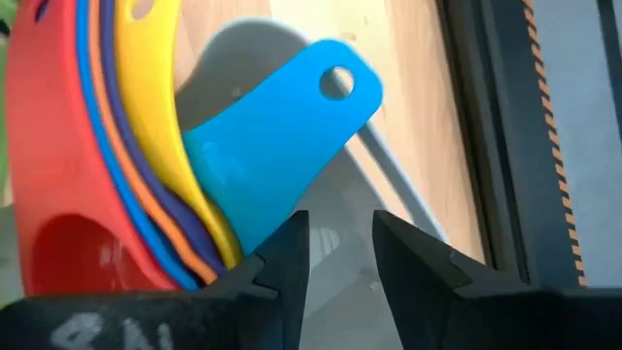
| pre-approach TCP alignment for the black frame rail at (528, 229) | 12.0 cm right, 4.0 cm down |
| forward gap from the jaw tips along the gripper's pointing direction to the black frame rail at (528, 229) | 6.6 cm |
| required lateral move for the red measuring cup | left |
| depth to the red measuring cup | 9.7 cm |
